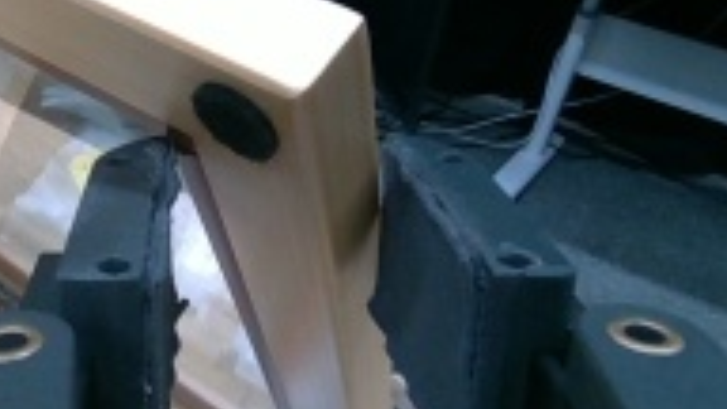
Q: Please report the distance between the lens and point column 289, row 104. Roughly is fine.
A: roughly 79 millimeters
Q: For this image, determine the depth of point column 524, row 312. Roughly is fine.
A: roughly 77 millimeters
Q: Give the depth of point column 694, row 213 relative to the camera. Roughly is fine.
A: roughly 2000 millimeters
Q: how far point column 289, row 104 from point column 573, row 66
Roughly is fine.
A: roughly 1894 millimeters
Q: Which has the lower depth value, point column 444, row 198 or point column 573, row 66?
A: point column 444, row 198
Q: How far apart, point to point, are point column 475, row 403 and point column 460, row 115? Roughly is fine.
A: roughly 2087 millimeters
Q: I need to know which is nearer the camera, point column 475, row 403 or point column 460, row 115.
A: point column 475, row 403
